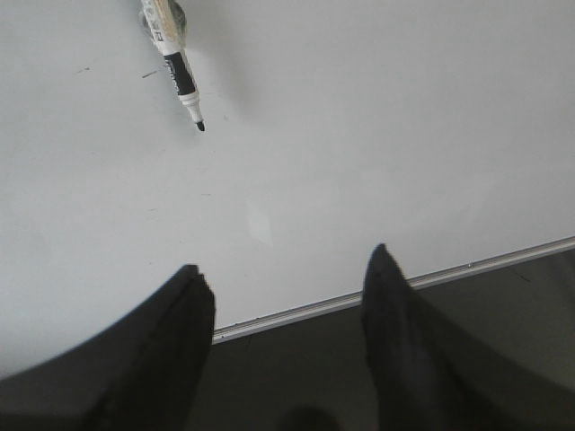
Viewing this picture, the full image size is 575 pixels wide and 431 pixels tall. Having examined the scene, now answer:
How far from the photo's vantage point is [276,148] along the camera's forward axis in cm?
37.4

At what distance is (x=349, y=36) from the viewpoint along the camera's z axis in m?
0.343

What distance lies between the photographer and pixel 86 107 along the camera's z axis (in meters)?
0.325

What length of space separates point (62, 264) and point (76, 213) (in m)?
0.053

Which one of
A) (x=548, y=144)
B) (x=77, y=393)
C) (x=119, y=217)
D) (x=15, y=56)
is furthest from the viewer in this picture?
(x=548, y=144)

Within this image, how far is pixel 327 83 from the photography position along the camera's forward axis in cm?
35.7

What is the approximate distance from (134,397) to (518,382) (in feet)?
0.196

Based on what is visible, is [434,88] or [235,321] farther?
[235,321]

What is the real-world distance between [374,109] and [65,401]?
0.348 m

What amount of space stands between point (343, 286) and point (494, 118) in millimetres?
221

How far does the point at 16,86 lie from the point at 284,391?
941 millimetres

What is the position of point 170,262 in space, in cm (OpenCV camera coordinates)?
(-10.8, 6.1, 40.3)

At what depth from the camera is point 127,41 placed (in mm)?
311

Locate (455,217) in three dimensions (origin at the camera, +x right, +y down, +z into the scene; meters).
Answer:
(0.171, 0.023, 0.453)

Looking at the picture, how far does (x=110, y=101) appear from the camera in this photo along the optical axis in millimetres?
327

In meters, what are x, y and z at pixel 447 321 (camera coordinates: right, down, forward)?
(0.032, 0.025, 0.089)

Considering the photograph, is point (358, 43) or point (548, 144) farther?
point (548, 144)

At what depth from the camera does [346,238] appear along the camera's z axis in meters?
0.436

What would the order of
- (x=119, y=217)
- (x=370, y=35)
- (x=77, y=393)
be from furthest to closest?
(x=119, y=217) → (x=370, y=35) → (x=77, y=393)

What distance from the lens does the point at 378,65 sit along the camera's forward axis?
0.359m

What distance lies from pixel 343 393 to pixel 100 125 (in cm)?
93.0

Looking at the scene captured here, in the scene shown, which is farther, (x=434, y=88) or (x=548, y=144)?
(x=548, y=144)

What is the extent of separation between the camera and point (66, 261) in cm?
38.0
